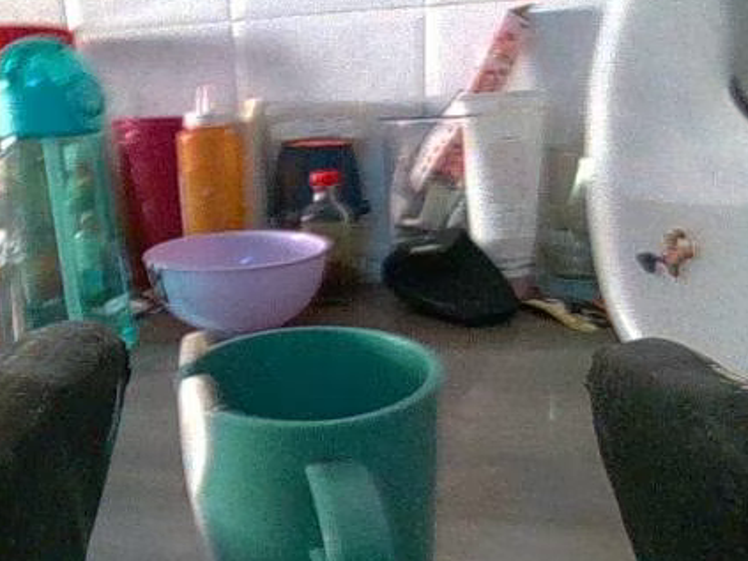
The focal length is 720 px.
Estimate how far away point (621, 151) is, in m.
0.39
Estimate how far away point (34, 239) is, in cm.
44.4
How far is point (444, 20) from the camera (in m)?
0.64
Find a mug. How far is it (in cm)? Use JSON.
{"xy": [312, 496], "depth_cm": 18.7}
